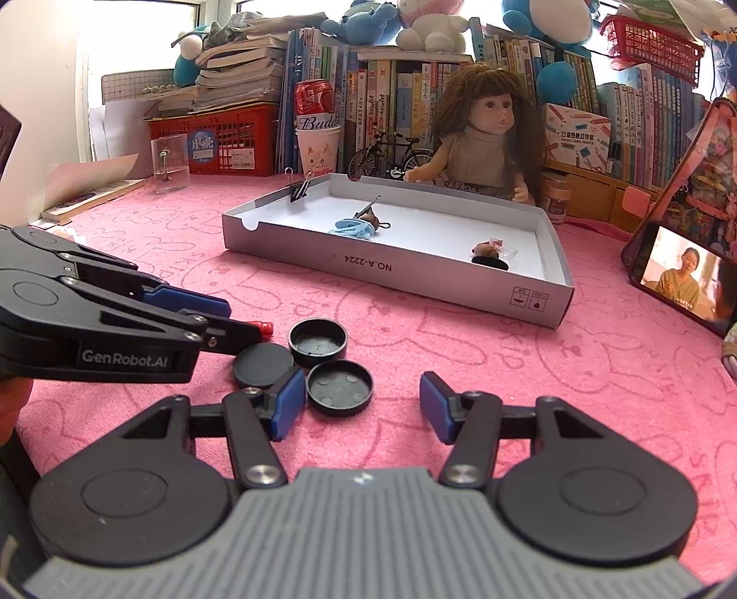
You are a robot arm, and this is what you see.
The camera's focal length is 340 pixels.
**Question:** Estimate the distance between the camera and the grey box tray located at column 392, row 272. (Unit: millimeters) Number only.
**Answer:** 254

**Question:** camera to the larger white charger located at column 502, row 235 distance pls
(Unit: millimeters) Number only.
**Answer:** not in the image

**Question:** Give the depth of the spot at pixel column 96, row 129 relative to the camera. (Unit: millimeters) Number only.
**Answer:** 539

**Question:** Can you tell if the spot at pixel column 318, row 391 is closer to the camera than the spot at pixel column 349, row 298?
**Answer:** yes

